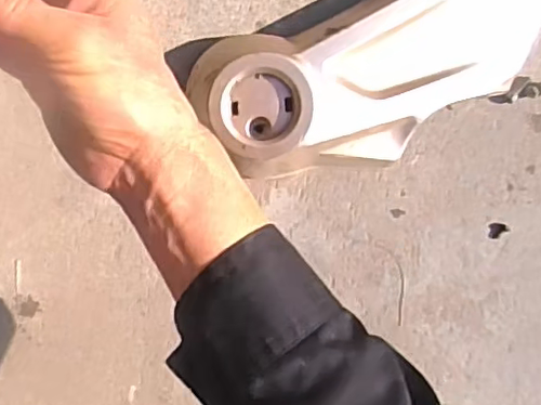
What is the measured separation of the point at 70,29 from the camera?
26.8 cm

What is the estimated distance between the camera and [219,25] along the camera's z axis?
515 millimetres

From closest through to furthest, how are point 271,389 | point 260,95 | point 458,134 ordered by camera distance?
point 271,389 < point 260,95 < point 458,134

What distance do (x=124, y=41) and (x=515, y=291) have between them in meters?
0.40

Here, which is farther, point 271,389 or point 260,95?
point 260,95

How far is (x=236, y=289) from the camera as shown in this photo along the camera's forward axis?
28.9 cm

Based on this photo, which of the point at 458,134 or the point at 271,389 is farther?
the point at 458,134

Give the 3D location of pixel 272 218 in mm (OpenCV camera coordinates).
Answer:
(0, 12, 537)

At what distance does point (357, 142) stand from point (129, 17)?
244 mm

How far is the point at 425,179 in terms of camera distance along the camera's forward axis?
53.7 centimetres

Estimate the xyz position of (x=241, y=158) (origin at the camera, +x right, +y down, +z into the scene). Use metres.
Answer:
(-0.022, -0.033, 0.480)

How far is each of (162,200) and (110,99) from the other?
5.2 centimetres

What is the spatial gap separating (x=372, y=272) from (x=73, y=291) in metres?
0.24

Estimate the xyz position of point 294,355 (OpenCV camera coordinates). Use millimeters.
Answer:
(10, 65, 283)

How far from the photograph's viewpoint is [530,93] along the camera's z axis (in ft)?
1.74

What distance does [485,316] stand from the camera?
1.814 ft

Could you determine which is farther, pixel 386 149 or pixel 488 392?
pixel 488 392

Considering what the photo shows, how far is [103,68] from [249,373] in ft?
0.48

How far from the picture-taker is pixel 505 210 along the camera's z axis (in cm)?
54.6

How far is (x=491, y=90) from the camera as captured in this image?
19.76 inches

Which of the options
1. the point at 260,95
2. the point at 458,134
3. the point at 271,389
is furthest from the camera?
the point at 458,134

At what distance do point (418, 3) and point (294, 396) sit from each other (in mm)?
314

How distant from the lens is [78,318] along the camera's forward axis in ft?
1.72
